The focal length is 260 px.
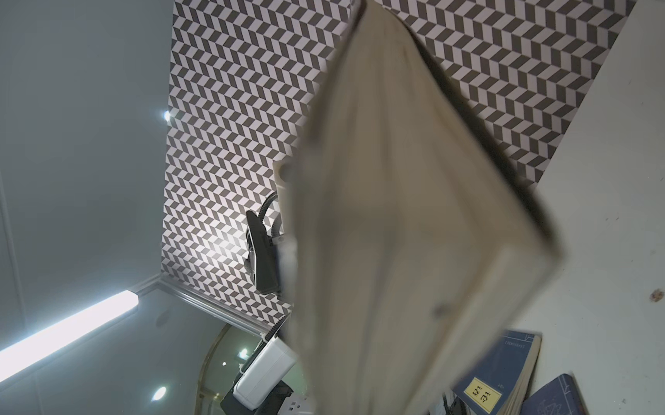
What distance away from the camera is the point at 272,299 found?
0.768 m

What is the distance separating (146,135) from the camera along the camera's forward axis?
2.274ft

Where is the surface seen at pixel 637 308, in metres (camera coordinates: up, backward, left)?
(-0.084, -0.217, -0.273)

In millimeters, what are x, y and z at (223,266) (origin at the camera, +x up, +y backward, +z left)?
(-167, -781, 322)

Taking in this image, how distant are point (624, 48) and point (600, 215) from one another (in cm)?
23.7

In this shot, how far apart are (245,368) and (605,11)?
0.787 meters

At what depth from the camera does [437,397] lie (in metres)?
0.069

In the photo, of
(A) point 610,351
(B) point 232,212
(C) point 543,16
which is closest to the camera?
(A) point 610,351

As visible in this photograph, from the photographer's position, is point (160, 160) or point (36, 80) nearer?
point (36, 80)

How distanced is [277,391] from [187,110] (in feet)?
2.087

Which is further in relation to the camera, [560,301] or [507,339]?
[507,339]

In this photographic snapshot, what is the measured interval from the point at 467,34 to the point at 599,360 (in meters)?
0.503

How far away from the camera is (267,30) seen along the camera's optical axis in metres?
0.576

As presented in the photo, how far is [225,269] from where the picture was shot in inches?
30.79

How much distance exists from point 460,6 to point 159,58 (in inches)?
26.35

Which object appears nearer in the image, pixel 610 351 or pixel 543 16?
pixel 610 351

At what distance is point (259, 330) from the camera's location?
787 millimetres

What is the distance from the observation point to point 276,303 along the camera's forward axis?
0.768m

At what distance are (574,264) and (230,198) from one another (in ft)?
2.314

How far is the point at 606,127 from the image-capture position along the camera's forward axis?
0.334 m

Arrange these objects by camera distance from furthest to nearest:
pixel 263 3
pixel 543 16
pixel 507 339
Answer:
pixel 263 3 → pixel 543 16 → pixel 507 339

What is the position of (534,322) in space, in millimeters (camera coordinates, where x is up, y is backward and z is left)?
(-147, -340, -277)

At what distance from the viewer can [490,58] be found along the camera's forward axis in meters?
0.486
